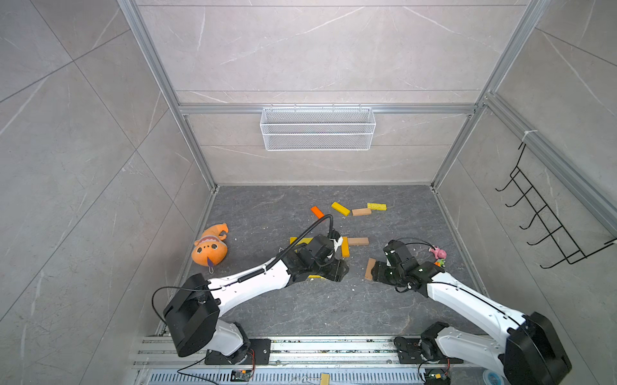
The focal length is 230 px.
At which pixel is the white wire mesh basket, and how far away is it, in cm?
(342, 133), 95.2 cm
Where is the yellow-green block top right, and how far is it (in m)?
(372, 206), 1.128 m
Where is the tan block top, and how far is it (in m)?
(357, 212), 1.113 m
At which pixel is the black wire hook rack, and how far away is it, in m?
(542, 211), 0.699 m
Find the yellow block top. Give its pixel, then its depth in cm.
(341, 209), 112.0 cm
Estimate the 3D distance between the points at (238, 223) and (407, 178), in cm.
89.1
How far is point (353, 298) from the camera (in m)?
0.865
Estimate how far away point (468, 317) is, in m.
0.505
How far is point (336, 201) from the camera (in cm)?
115.6
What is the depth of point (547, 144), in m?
0.670
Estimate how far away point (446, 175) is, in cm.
119.6
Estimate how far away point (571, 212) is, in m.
0.630
